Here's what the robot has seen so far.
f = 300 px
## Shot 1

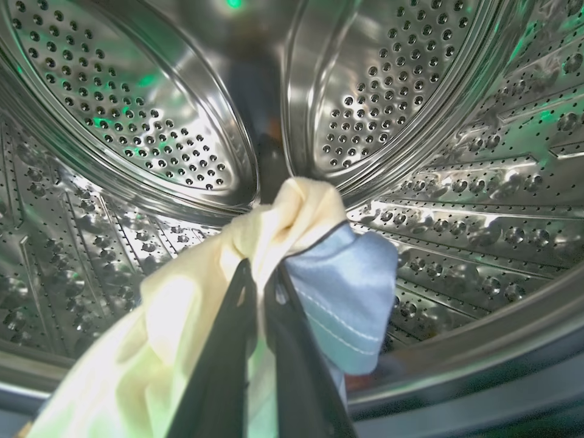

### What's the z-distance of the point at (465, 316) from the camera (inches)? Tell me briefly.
The point at (465, 316) sits 9.1 inches from the camera.

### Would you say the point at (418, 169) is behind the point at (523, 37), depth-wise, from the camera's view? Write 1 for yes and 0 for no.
1

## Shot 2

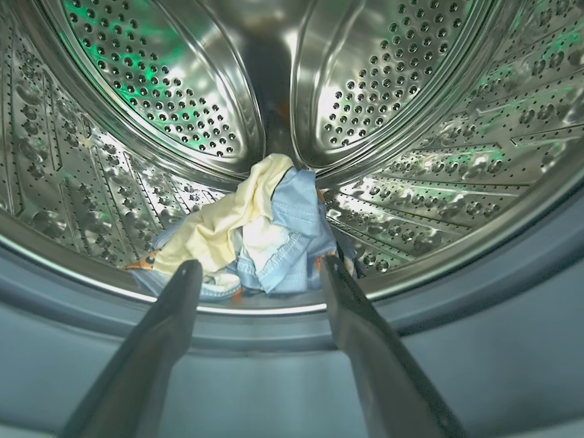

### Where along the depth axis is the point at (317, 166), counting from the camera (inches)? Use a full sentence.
The estimated depth of the point at (317, 166) from the camera is 17.7 inches.

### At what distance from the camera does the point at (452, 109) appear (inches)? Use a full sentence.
The point at (452, 109) lies at roughly 14.1 inches from the camera.

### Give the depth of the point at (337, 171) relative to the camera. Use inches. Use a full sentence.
Relative to the camera, the point at (337, 171) sits at a depth of 18.0 inches.

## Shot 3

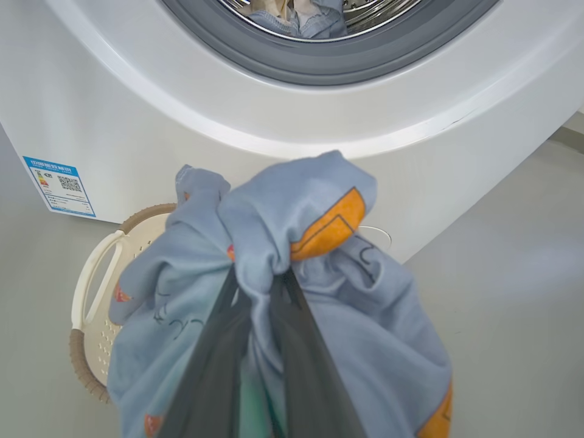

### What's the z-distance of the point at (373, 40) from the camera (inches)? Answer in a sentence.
The distance from the camera to the point at (373, 40) comes out to 10.6 inches.

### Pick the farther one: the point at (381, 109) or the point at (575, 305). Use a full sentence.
Of the point at (381, 109) and the point at (575, 305), the one with the larger depth is the point at (575, 305).

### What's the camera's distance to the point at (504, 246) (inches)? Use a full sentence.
Along the camera's viewing axis, the point at (504, 246) is 27.6 inches out.

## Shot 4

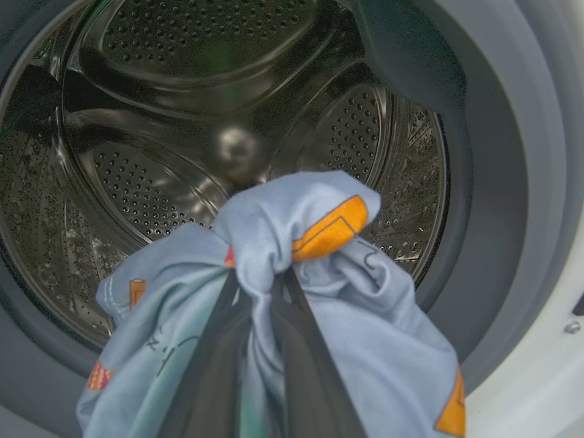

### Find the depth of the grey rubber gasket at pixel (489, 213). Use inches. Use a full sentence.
As far as I can tell, the grey rubber gasket at pixel (489, 213) is 5.9 inches from the camera.

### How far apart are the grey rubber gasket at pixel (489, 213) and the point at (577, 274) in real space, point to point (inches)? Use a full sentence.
The distance separating the grey rubber gasket at pixel (489, 213) and the point at (577, 274) is roughly 1.8 inches.

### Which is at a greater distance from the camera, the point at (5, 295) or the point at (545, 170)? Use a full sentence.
Comparing the point at (545, 170) and the point at (5, 295), the more distant object is the point at (5, 295).

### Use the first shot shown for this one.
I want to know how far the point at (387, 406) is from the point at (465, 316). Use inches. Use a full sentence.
In the real scene, the point at (387, 406) and the point at (465, 316) are separated by 4.8 inches, point to point.

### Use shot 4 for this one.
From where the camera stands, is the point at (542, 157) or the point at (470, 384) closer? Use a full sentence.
Between the point at (542, 157) and the point at (470, 384), the lens is nearest to the point at (542, 157).

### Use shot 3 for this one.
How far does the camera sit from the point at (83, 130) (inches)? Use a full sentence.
Along the camera's viewing axis, the point at (83, 130) is 11.7 inches out.

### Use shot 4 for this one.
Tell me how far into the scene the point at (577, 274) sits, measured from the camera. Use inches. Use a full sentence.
The point at (577, 274) lies at roughly 5.5 inches from the camera.

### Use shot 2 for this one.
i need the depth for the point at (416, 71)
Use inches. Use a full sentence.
The photo places the point at (416, 71) at a depth of 14.4 inches.

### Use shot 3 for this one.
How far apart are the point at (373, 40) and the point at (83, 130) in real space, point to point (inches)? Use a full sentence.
The point at (373, 40) and the point at (83, 130) are 12.1 inches apart.

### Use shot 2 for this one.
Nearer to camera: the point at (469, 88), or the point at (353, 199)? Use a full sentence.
Of the point at (469, 88) and the point at (353, 199), the lower depth value goes to the point at (469, 88).

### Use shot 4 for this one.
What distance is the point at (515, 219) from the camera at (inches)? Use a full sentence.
In camera coordinates, the point at (515, 219) has a depth of 5.4 inches.

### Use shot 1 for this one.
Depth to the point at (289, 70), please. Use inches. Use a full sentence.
From the lens, the point at (289, 70) is about 12.3 inches away.

